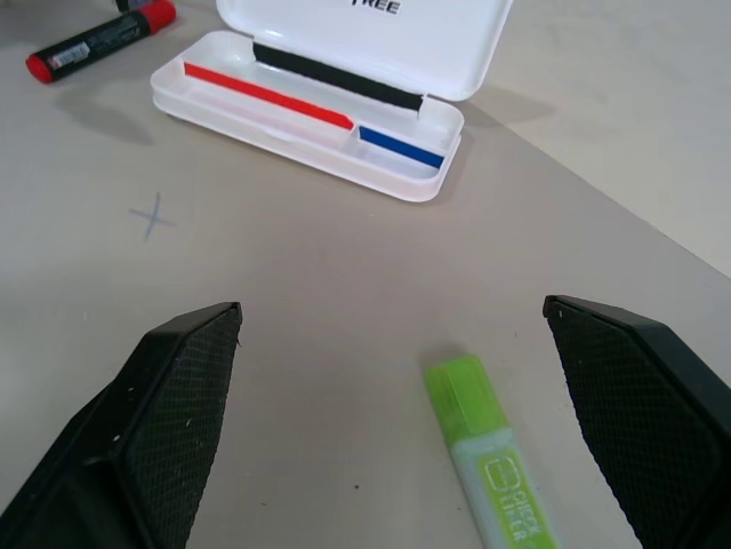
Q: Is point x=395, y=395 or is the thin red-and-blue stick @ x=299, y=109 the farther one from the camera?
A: The thin red-and-blue stick @ x=299, y=109.
